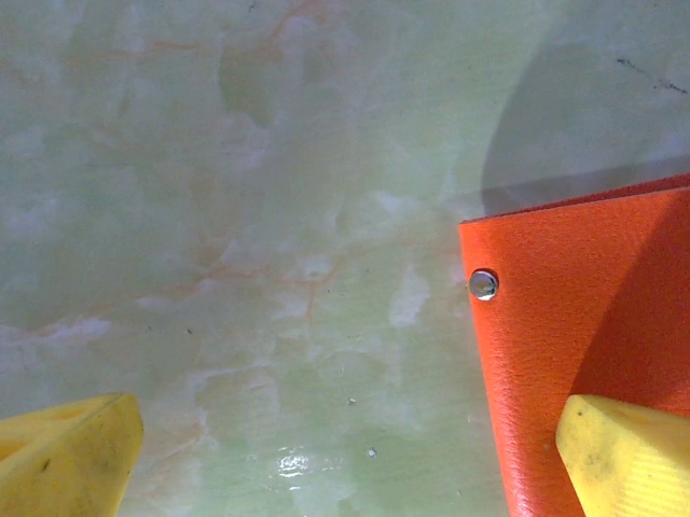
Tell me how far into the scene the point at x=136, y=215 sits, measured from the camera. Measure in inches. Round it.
It's roughly 4 inches from the lens.
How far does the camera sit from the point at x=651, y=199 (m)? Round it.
I'd estimate 0.09 metres.
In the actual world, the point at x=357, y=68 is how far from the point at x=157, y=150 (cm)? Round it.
Best guess: 5 centimetres.
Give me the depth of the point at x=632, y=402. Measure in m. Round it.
Around 0.09 metres.
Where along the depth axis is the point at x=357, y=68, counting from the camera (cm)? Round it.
Around 10 centimetres.
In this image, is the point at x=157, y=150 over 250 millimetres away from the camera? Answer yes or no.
No.
